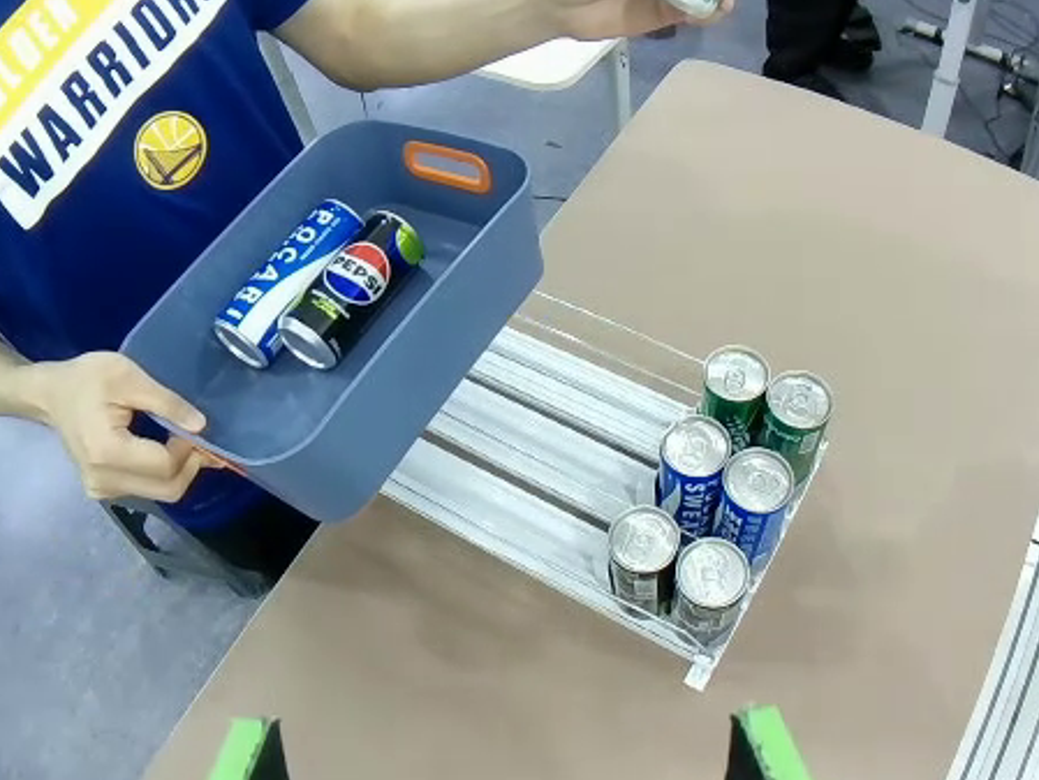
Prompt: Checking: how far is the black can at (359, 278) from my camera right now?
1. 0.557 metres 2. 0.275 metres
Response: 1

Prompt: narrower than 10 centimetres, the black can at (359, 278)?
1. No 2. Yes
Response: 2

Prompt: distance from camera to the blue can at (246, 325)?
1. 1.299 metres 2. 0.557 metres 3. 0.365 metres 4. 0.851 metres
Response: 2

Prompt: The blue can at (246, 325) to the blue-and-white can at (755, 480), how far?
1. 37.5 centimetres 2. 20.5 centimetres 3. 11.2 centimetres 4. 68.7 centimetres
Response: 1

